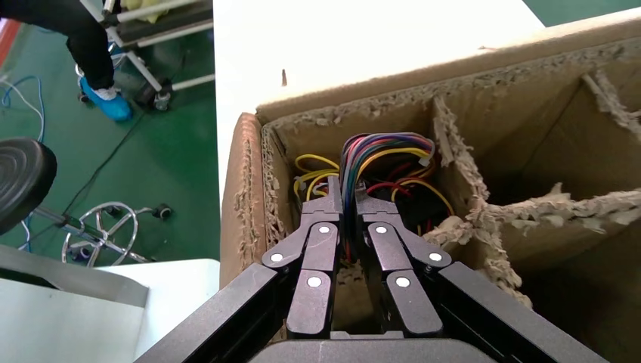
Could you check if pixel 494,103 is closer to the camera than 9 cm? No
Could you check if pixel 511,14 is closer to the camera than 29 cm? No
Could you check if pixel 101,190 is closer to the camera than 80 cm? No
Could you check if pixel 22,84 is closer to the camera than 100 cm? No
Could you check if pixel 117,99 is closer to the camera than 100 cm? No
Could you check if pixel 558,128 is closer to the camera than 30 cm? Yes
